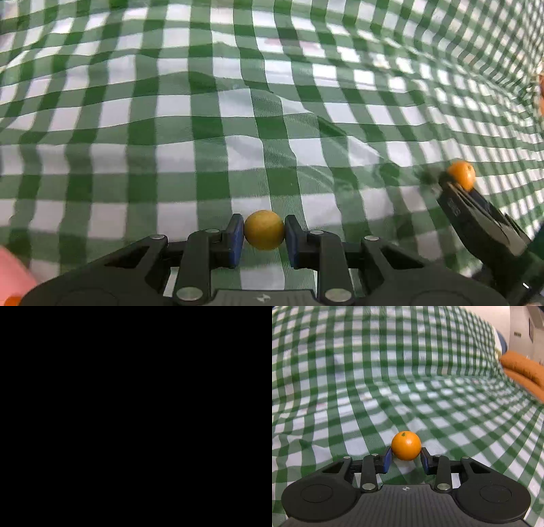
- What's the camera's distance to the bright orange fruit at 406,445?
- 12.7 cm
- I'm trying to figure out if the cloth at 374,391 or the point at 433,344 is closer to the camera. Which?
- the cloth at 374,391
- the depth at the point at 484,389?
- 44.4 cm
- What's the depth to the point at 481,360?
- 57.1 cm
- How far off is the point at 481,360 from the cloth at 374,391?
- 62.3 cm
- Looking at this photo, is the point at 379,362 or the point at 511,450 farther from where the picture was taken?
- the point at 379,362
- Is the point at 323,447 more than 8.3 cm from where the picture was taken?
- yes
